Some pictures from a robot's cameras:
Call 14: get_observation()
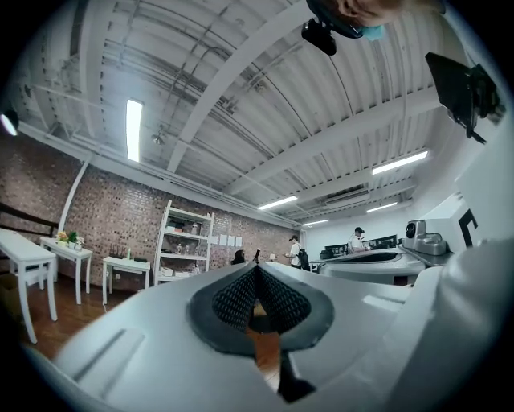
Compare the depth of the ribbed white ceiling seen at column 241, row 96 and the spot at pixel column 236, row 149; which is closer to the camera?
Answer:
The ribbed white ceiling seen at column 241, row 96
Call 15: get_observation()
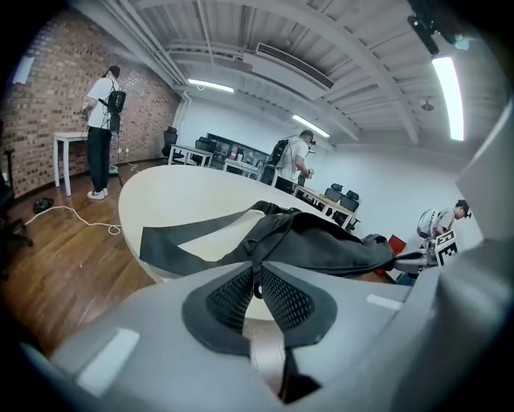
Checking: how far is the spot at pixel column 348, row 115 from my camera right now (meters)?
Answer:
2.35 m
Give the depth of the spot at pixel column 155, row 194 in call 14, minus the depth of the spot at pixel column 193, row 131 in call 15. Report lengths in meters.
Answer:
-1.35 m
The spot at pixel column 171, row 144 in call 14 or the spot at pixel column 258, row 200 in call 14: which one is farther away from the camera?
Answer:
The spot at pixel column 258, row 200 in call 14
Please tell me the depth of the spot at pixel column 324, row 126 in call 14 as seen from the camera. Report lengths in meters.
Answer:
1.64 m
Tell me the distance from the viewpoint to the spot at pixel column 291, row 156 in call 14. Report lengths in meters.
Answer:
2.08 m
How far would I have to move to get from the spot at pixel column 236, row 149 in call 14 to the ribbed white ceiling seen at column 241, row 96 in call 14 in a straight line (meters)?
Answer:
1.03 m
